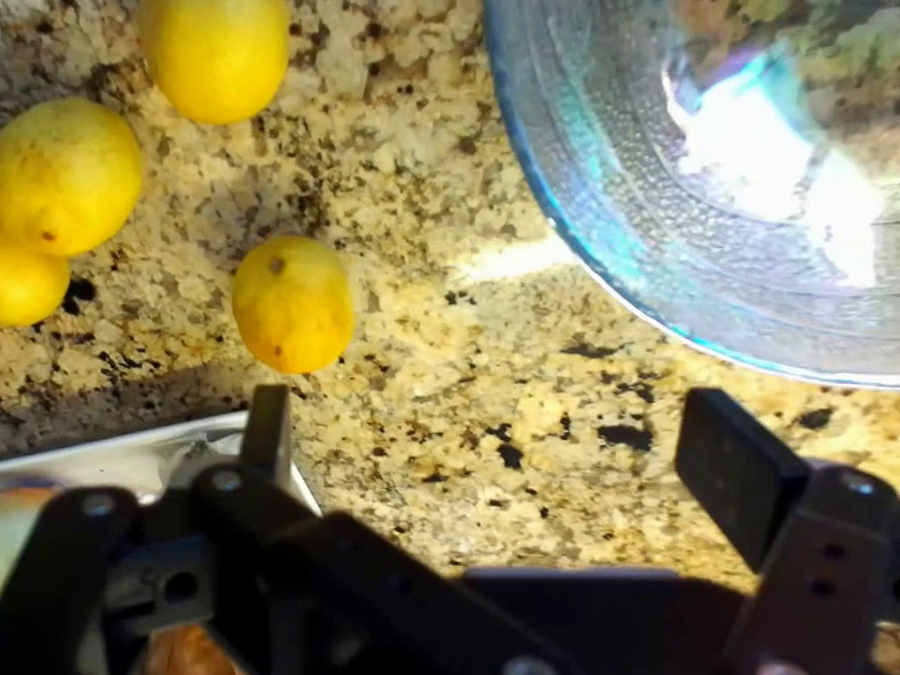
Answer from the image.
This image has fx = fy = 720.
The breadth of the lemons at <294, 303> is about 6cm.
Depth comparison of the bowl at <604, 195> and the lemons at <294, 303>: the farther is the lemons.
